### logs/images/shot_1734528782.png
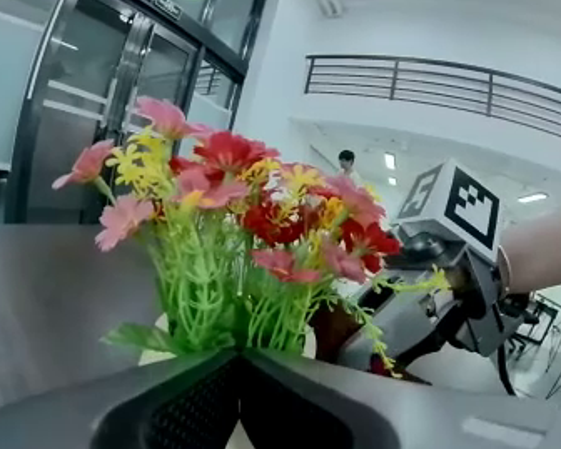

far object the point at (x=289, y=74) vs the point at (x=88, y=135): the point at (x=289, y=74)
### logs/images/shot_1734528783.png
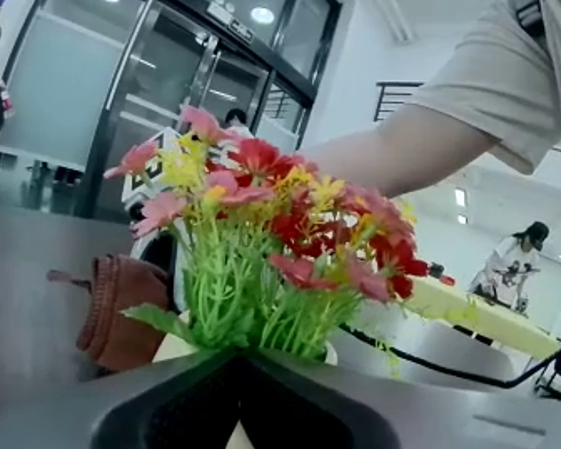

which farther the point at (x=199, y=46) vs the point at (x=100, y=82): the point at (x=199, y=46)
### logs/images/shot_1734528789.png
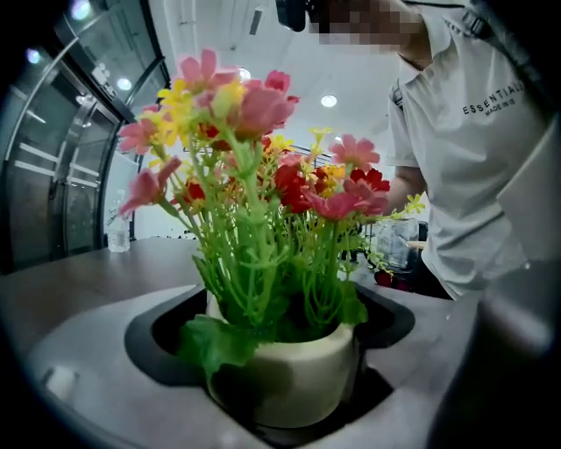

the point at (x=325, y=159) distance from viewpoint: 4.82 m
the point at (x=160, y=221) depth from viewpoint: 2.62 m
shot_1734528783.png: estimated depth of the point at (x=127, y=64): 1.75 m
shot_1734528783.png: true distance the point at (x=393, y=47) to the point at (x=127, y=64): 4.59 m
